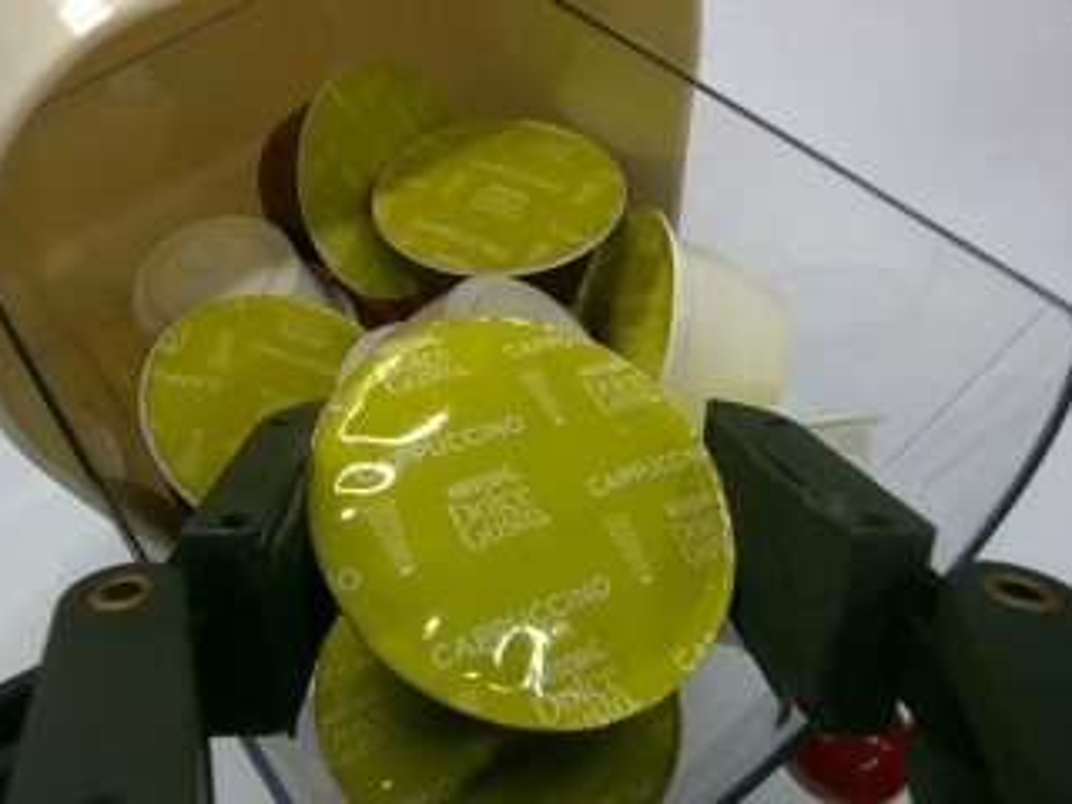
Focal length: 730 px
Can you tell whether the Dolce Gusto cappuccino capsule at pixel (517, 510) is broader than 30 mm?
Yes
